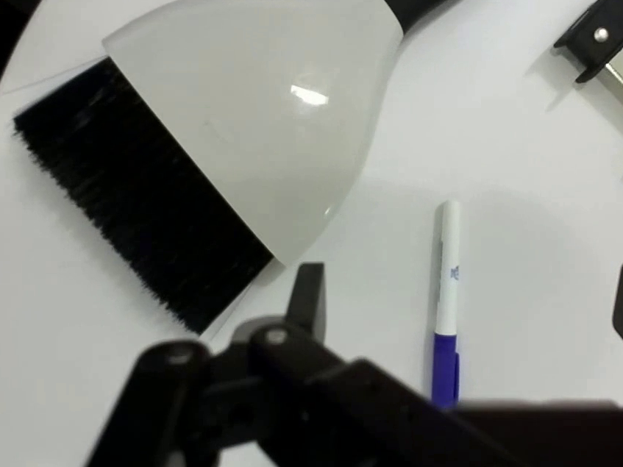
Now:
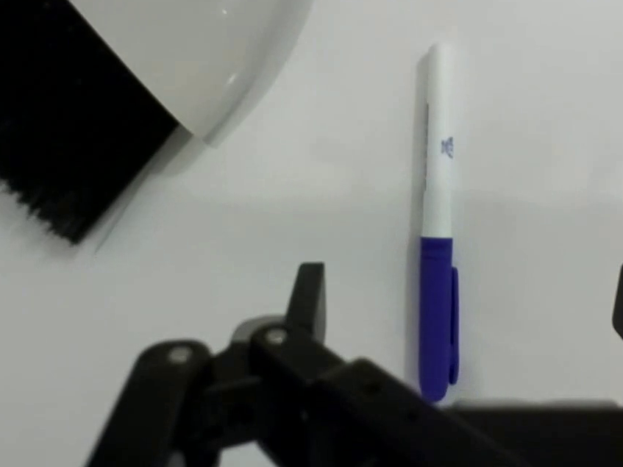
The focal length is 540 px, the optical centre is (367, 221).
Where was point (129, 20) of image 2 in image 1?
[249, 195]
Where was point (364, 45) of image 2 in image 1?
[399, 198]
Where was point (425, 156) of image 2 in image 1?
[439, 277]
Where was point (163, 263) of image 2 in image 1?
hidden
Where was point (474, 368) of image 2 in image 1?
hidden
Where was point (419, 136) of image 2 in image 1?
[435, 261]
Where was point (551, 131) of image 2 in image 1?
[525, 259]
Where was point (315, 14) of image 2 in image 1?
[366, 176]
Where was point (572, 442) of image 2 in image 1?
on the gripper
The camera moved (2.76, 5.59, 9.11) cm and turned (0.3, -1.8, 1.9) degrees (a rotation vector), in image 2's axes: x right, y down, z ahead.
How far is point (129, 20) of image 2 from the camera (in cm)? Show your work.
Same point in image 1: (249, 195)
Lens distortion: small
Corrected for the turn = (249, 195) rotated by (-0.3, 1.8, -1.9) degrees = (266, 202)
Disparity in y = 202 − 20 = 182 px
Pixels from centre = 202 − 221 = -19 px
Depth = (focal length × move down − pixels from centre × move ahead) ÷ disparity = (540 × 5.59 − (-19) × 9.11) ÷ 182 = (3018.6 − (-173.09)) ÷ 182 = 3191.69 ÷ 182 = 17.5 cm
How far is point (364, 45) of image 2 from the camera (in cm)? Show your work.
Same point in image 1: (399, 198)
Lens distortion: small
Corrected for the turn = (399, 198) rotated by (-0.3, 1.8, -1.9) degrees = (415, 199)
Disparity in y = 199 − 45 = 154 px
Pixels from centre = 199 − 221 = -22 px
Depth = (focal length × move down − pixels from centre × move ahead) ÷ disparity = (540 × 5.59 − (-22) × 9.11) ÷ 154 = (3018.6 − (-200.42)) ÷ 154 = 3219.02 ÷ 154 = 20.9 cm
